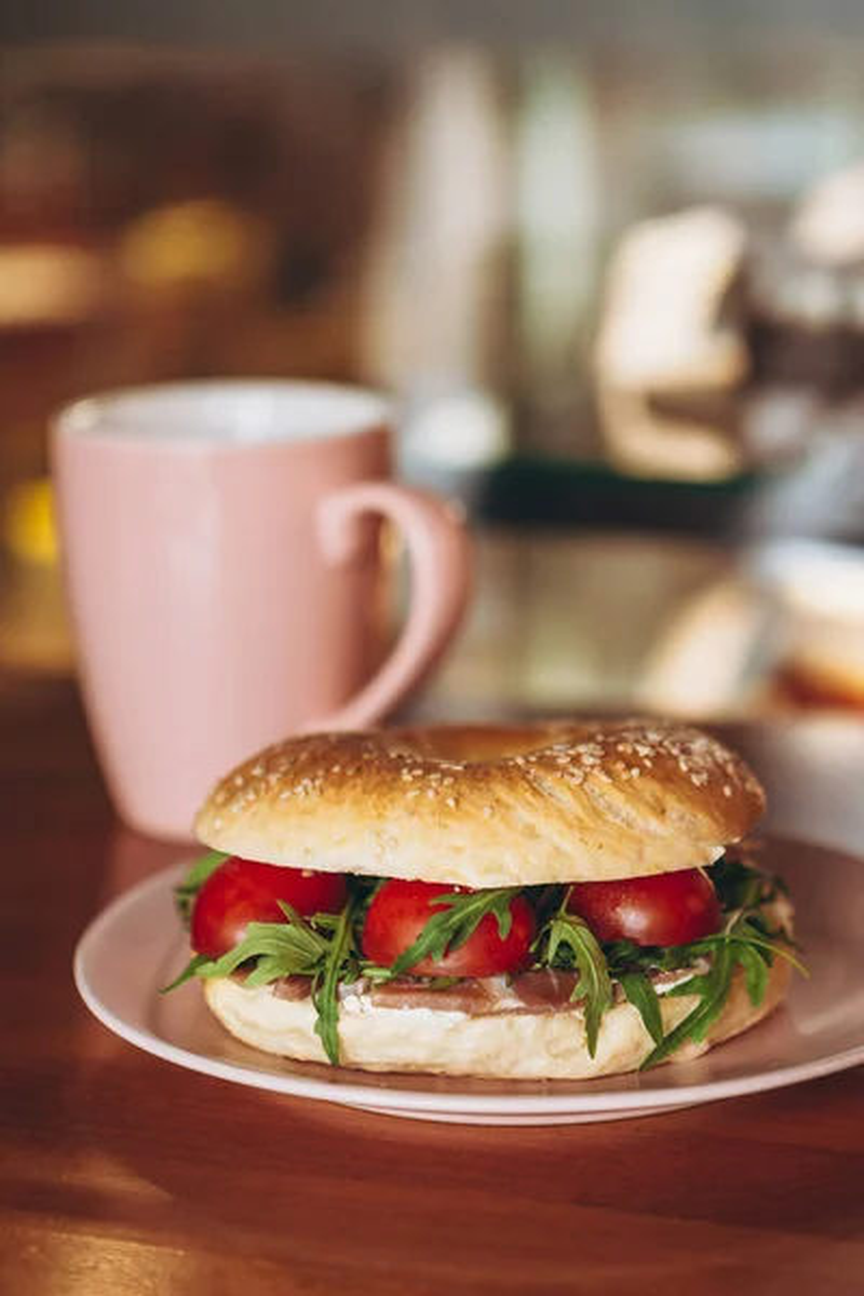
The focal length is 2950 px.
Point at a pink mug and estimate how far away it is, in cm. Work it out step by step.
Location: (238, 577)
Endpoints: (143, 828), (312, 383)
Size in the image = √((312 - 143)² + (828 - 383)²) = 476 px
Real size ≈ 11.3 cm
Depth = focal length · real size / size in the image = 2950 · 11.3 / 476 = 70.0 cm
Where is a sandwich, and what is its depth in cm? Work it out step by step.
Location: (487, 899)
Endpoints: (180, 899), (789, 899)
Size in the image = 789 - 180 = 609 px
Real size ≈ 11.6 cm
Depth = focal length · real size / size in the image = 2950 · 11.6 / 609 = 56.2 cm
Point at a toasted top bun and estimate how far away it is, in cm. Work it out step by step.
Location: (489, 804)
Endpoints: (199, 813), (761, 795)
Size in the image = √((761 - 199)² + (813 - 795)²) = 562 px
Real size ≈ 10.9 cm
Depth = focal length · real size / size in the image = 2950 · 10.9 / 562 = 57.2 cm
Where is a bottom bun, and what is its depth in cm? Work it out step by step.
Location: (476, 1033)
Endpoints: (217, 1016), (761, 1020)
Size in the image = √((761 - 217)² + (1020 - 1016)²) = 544 px
Real size ≈ 10.1 cm
Depth = focal length · real size / size in the image = 2950 · 10.1 / 544 = 54.8 cm
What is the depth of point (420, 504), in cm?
68.7
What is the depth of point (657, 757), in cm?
58.6
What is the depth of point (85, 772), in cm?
77.9
